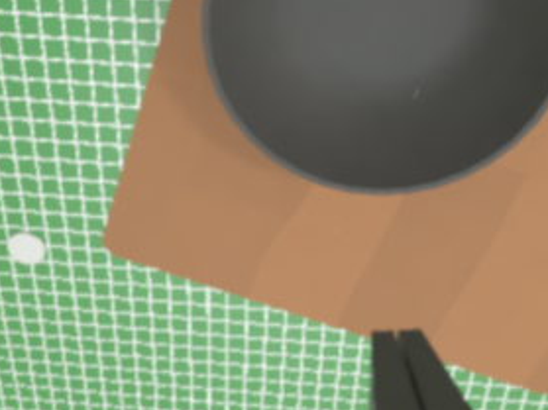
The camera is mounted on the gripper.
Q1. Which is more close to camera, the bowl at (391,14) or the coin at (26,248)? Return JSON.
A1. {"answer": "bowl"}

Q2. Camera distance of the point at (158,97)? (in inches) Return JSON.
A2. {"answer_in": 14.6}

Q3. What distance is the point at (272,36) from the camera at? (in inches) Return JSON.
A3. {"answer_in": 13.3}

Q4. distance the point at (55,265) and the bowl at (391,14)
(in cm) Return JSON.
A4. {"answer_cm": 22.2}

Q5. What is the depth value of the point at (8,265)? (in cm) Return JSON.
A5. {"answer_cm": 43.2}

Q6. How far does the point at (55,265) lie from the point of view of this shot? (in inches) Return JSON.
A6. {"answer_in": 16.9}

